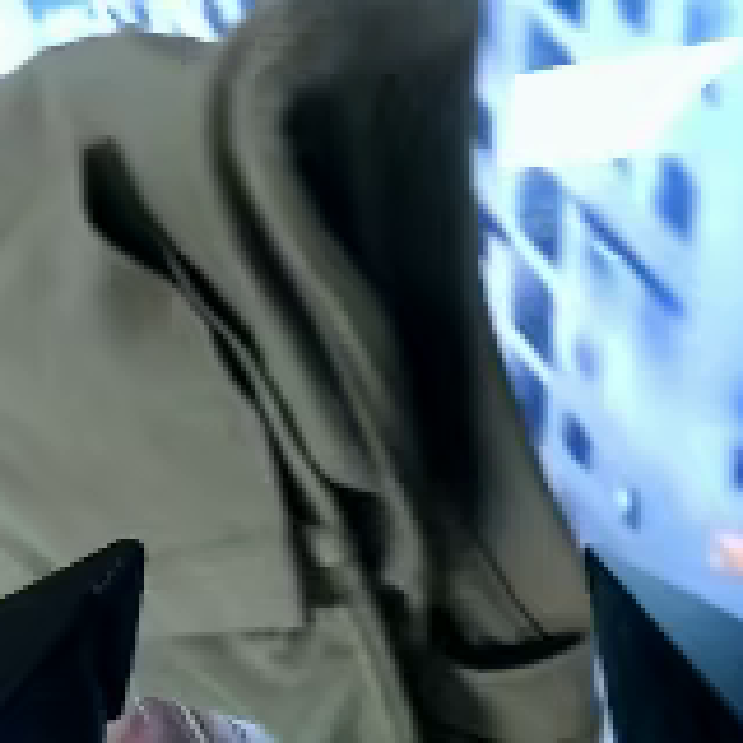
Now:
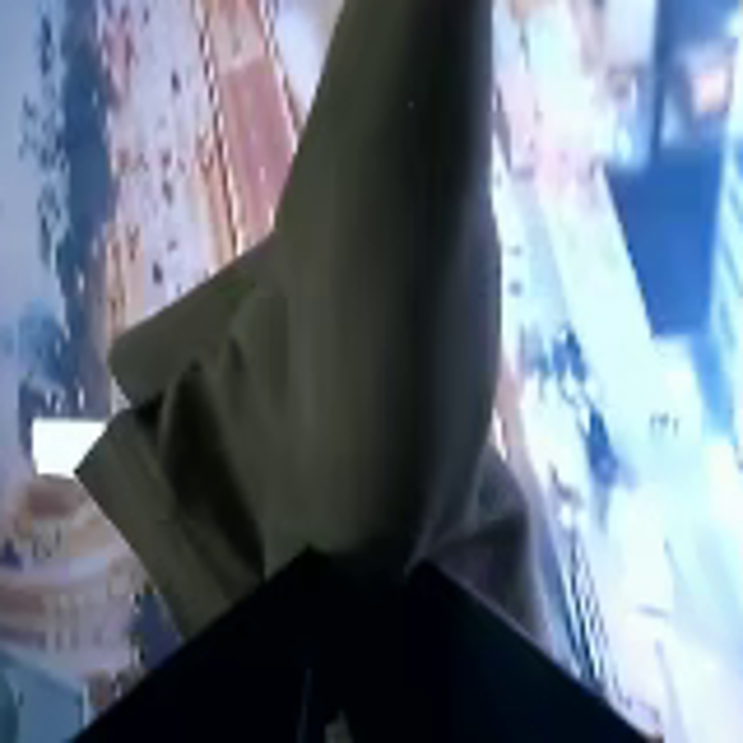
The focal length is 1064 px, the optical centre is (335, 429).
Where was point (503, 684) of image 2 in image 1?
on the gripper
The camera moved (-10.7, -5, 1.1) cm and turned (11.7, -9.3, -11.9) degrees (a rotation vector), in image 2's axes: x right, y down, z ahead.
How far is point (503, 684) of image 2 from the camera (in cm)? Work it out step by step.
Same point in image 1: it moves with the camera, so can't triangulate
Depth ≈ 11.3 cm
